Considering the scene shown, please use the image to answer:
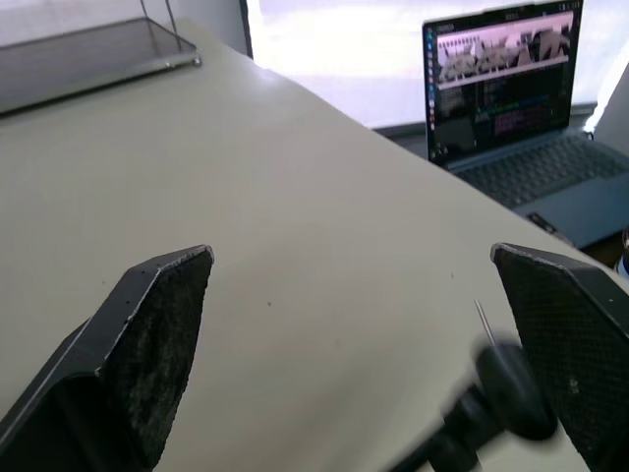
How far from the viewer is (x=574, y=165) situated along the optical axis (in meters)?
0.69

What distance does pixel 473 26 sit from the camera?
603 mm

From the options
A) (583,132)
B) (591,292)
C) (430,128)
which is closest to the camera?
(591,292)

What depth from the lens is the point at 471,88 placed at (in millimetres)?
649

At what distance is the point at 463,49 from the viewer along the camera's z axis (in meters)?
0.62

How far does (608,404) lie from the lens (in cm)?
6.3

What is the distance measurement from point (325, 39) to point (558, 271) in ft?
2.98

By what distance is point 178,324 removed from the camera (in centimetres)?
7.9

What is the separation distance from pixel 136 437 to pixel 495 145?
2.542ft

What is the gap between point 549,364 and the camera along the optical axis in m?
0.08

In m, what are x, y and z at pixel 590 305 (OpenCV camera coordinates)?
(0.048, 0.013, 0.066)

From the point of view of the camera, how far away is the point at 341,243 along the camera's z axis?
25.4 cm

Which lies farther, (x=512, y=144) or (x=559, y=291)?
(x=512, y=144)

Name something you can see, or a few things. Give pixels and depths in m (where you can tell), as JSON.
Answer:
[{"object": "needle", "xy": [486, 326]}, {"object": "laptop", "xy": [501, 98], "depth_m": 0.681}]

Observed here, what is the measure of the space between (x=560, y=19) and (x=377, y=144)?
566 mm

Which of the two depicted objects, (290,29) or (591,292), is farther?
(290,29)

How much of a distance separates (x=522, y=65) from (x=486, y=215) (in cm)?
54.6

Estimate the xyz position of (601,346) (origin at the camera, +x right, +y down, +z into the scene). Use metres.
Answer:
(0.048, 0.019, 0.064)
